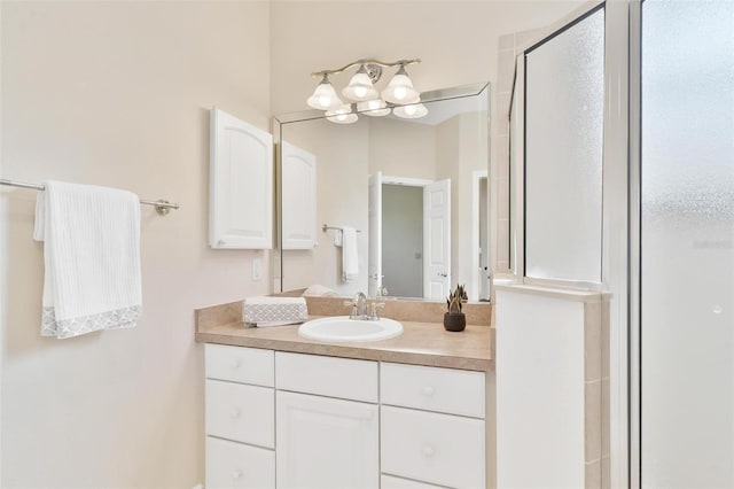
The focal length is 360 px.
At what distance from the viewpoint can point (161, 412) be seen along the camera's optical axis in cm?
145

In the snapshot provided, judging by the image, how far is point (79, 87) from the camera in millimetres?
1153

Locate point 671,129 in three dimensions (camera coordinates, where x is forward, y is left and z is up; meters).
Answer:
(0.77, -0.65, 0.25)

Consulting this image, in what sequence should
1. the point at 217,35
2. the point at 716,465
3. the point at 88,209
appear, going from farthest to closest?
the point at 217,35 → the point at 88,209 → the point at 716,465

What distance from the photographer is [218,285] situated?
1.74 meters

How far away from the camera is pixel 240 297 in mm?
1895

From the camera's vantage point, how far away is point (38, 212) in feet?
3.32

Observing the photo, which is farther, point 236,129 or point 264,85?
point 264,85

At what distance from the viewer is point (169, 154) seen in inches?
58.1

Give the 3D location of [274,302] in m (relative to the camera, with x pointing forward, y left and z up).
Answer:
(1.77, 0.45, -0.28)

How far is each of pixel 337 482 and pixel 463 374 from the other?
68 cm

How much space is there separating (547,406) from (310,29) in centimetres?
218

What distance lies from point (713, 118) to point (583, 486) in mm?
873

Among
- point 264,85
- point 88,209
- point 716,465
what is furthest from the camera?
point 264,85

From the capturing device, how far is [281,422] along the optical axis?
4.89 ft

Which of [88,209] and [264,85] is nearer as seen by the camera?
[88,209]

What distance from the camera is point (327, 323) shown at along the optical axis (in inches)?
69.0

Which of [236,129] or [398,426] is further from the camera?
[236,129]

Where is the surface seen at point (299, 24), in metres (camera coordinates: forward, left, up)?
(2.11, 0.39, 1.29)

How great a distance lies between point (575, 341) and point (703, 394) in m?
0.24

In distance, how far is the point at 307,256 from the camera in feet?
7.00

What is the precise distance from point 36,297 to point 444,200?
1.62 meters

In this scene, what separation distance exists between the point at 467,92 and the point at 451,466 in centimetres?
163
